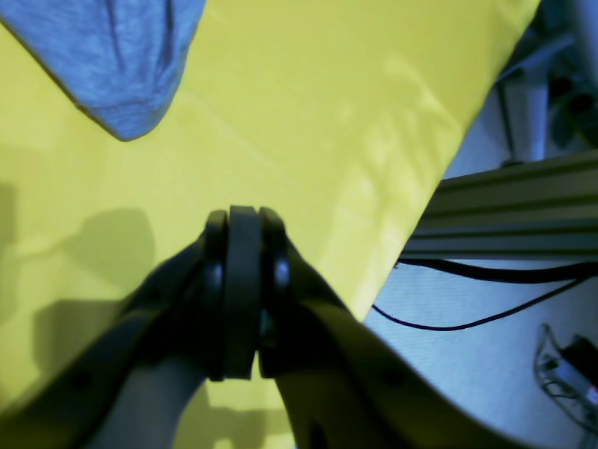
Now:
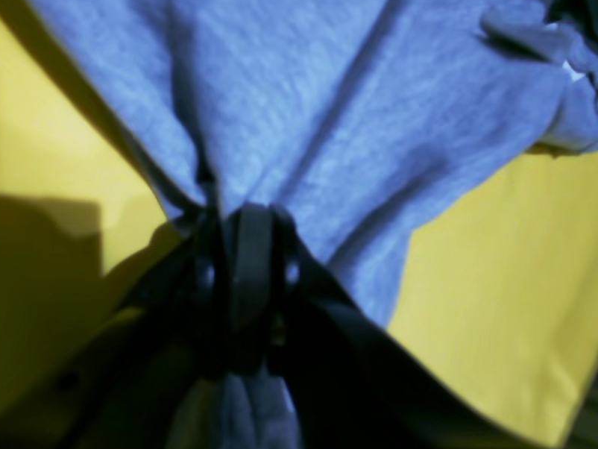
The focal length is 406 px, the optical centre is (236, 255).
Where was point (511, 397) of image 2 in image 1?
[391, 119]
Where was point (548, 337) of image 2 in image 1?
[423, 81]
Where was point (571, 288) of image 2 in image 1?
[442, 46]
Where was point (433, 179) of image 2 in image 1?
out of view
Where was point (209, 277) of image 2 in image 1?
on the gripper
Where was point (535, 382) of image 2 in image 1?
[416, 116]
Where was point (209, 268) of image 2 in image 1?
on the gripper
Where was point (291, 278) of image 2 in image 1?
on the gripper
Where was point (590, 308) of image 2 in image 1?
[469, 68]
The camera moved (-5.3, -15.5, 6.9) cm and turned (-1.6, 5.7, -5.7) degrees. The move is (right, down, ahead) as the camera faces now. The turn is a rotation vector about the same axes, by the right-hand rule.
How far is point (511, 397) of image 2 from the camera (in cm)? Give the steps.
In image 1: (391, 119)
Lens distortion: small
Without the rotation = (391, 119) rotated by (1.6, -5.7, 5.7) degrees = (360, 125)
Shift in y = 125 - 397 = -272 px
Pixels from centre = 125 - 255 = -130 px
Depth = (focal length * move down - pixels from centre * move ahead) / shift = (406 * (-15.5) - (-130) * 6.9) / (-272) = (-6293 - (-897)) / (-272) = -5396 / (-272) = 19.8 cm
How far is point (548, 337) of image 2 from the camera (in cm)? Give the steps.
In image 1: (423, 81)
Lens distortion: small
Without the rotation = (423, 81) rotated by (1.6, -5.7, 5.7) degrees = (394, 92)
Shift in y = 92 - 337 = -245 px
Pixels from centre = 92 - 255 = -163 px
Depth = (focal length * move down - pixels from centre * move ahead) / shift = (406 * (-15.5) - (-163) * 6.9) / (-245) = (-6293 - (-1124.7)) / (-245) = -5168.3 / (-245) = 21.1 cm
